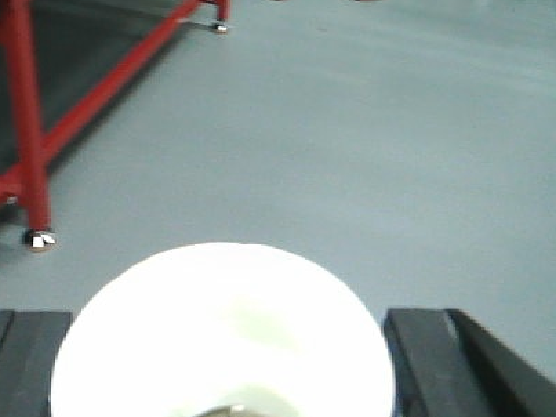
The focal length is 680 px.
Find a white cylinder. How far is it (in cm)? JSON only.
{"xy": [207, 326], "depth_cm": 12.2}
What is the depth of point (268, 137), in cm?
214.5
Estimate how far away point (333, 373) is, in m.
0.11
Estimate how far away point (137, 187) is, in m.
1.90
